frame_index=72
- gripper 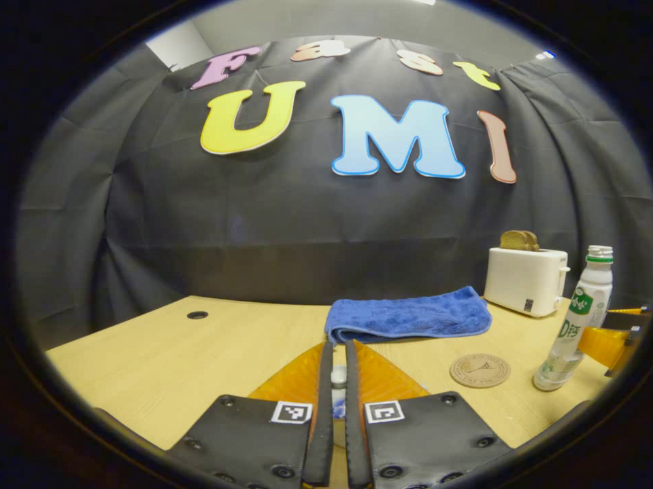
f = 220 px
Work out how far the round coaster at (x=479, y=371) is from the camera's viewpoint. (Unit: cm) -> 20.2 cm
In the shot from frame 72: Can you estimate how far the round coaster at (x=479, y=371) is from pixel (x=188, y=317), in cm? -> 64.6 cm
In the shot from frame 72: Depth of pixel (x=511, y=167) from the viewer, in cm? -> 50.4 cm
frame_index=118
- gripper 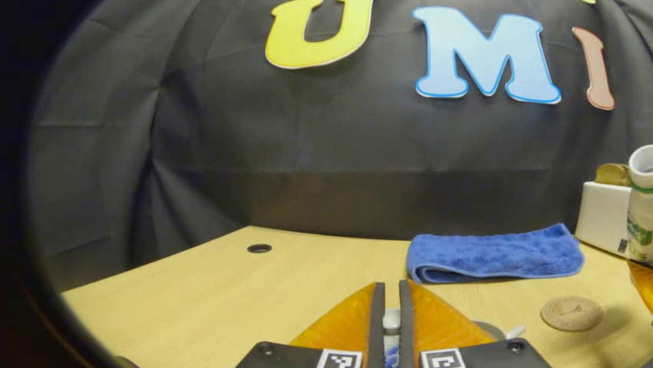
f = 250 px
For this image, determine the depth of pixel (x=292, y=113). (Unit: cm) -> 63.3 cm
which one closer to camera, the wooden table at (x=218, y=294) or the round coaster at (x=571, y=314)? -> the round coaster
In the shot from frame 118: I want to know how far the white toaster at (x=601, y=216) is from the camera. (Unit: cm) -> 27.6 cm
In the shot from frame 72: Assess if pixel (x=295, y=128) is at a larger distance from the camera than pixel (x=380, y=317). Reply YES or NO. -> YES
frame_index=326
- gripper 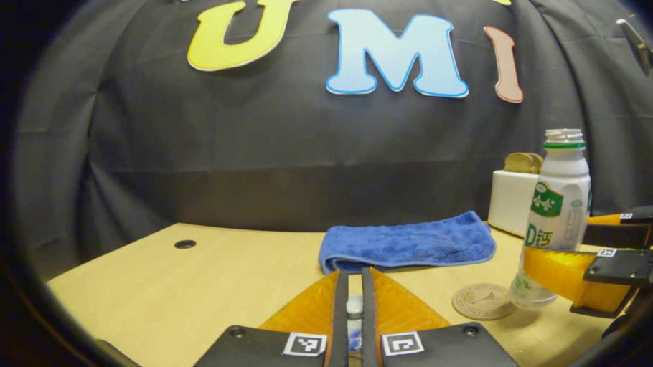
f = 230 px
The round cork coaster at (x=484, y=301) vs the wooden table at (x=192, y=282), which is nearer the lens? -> the round cork coaster
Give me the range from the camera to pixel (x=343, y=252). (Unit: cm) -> 39.7 cm
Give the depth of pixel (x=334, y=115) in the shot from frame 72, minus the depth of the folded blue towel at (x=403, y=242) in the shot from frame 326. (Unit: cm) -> 14.2 cm
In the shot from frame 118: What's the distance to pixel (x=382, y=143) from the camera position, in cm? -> 57.8 cm
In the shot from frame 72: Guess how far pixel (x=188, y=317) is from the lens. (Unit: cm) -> 47.5 cm
